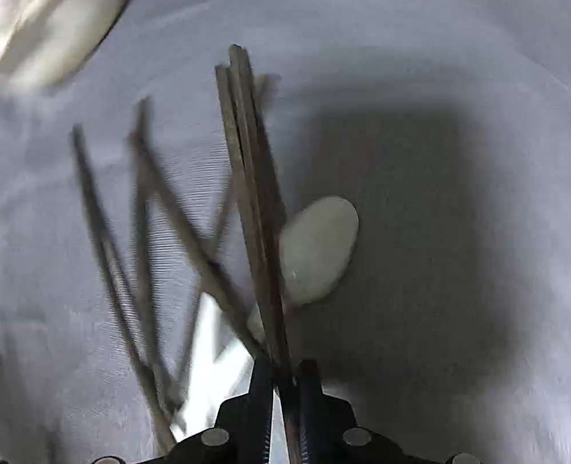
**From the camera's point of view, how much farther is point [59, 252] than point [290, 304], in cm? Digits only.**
6.1

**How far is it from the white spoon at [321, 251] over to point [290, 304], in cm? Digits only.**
2.3

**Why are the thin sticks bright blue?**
They aren't; they're brown.

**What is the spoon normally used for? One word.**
Eating

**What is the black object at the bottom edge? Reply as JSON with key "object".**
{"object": "robot gripper"}

